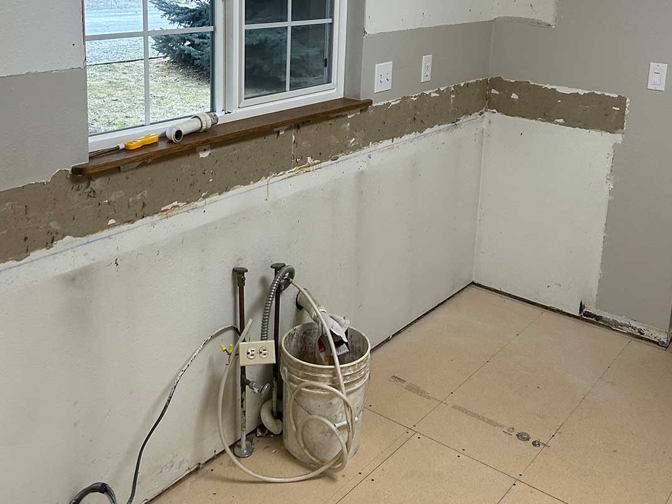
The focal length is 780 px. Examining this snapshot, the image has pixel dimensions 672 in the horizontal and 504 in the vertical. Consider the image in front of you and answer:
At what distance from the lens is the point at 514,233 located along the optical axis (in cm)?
402

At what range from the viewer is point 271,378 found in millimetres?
2891

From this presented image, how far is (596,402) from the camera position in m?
3.19

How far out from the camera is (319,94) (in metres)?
2.91

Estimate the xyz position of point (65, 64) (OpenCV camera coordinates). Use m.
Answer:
(-0.67, -0.46, 1.92)

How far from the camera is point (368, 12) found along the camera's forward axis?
2.93 meters

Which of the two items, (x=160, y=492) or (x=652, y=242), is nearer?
(x=160, y=492)

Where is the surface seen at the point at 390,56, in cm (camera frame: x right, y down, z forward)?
(22, -78, 311)

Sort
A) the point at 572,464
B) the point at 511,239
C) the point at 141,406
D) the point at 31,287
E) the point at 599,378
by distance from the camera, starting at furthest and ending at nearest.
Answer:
the point at 511,239 → the point at 599,378 → the point at 572,464 → the point at 141,406 → the point at 31,287

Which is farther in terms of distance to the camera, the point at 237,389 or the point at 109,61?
the point at 237,389

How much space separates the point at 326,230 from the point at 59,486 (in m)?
1.32

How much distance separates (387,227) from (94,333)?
155 centimetres

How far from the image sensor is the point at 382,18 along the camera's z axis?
9.88 ft

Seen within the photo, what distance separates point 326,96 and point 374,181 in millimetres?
442

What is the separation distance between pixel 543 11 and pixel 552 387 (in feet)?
5.67

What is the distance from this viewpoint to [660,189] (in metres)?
3.48

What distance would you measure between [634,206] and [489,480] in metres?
1.58

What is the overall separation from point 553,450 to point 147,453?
1.47m

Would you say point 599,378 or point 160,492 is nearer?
point 160,492

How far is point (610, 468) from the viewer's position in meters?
2.79

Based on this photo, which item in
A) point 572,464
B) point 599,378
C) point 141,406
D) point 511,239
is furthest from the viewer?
point 511,239

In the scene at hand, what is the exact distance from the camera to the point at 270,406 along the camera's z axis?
9.33ft

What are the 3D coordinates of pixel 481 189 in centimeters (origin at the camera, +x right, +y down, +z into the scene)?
(76, -33, 407)
